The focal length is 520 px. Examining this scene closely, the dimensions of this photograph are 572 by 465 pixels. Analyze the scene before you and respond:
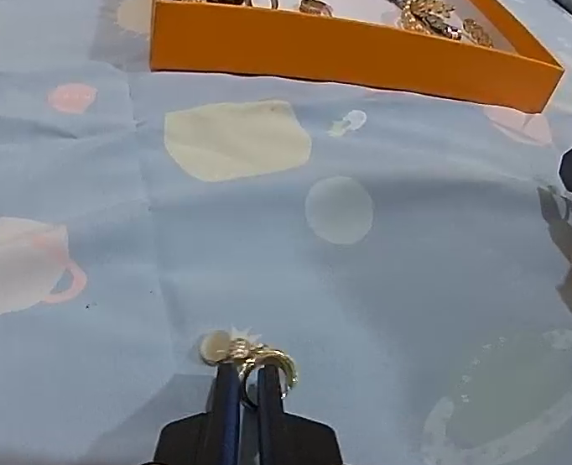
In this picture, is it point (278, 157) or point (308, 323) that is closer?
point (308, 323)

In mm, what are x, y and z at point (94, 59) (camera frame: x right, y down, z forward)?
(-82, -76, 204)

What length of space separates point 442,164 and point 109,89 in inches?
5.41

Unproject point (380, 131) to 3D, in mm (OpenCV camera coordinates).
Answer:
(39, -41, 207)

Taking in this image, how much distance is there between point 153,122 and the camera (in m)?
0.184

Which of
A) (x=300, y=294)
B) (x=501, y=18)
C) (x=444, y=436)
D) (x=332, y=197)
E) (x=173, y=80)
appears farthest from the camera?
(x=501, y=18)

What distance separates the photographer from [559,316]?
0.539ft

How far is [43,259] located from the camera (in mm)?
137

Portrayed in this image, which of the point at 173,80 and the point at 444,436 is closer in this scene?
the point at 444,436

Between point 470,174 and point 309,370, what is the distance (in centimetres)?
11.6

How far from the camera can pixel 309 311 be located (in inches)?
5.74

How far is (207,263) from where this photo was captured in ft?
0.489

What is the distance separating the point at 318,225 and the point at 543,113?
0.573ft

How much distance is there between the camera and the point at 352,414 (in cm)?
12.8

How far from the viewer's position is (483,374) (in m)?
0.143

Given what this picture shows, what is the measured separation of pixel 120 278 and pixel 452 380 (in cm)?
10.0

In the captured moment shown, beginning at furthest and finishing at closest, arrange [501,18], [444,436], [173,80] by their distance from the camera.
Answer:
1. [501,18]
2. [173,80]
3. [444,436]

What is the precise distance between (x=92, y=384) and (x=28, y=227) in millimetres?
55

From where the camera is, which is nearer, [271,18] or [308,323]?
[308,323]

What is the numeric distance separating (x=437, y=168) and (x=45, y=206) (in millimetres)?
147

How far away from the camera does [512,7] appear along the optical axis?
380mm

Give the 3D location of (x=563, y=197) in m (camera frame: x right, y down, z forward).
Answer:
(0.127, -0.016, 0.211)

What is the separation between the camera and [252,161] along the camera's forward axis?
0.180 metres
